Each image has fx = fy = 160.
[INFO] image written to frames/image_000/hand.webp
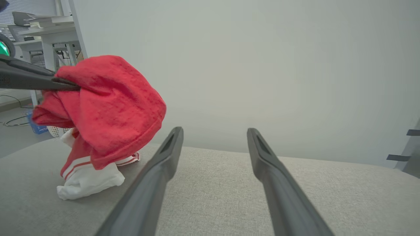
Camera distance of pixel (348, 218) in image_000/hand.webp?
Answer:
approx. 234 mm
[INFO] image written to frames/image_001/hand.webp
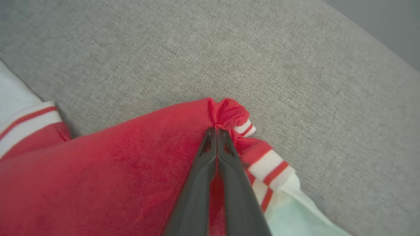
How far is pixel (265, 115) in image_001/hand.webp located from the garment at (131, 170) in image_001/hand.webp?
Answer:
approx. 90 mm
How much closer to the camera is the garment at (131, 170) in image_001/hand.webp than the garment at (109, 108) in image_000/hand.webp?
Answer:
94 mm
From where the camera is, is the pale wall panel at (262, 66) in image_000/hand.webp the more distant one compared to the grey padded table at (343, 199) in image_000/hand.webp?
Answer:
yes
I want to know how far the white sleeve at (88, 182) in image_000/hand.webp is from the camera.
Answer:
approx. 249 mm
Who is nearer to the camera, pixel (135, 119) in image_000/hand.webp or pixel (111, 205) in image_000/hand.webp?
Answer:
pixel (135, 119) in image_000/hand.webp
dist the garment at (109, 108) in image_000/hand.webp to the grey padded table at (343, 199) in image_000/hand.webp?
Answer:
approx. 385 mm
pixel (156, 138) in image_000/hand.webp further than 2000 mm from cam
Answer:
no
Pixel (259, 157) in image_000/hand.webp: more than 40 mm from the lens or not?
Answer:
yes
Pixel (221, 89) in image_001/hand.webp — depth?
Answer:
approx. 107 mm
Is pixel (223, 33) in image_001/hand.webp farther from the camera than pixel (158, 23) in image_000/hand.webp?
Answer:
no
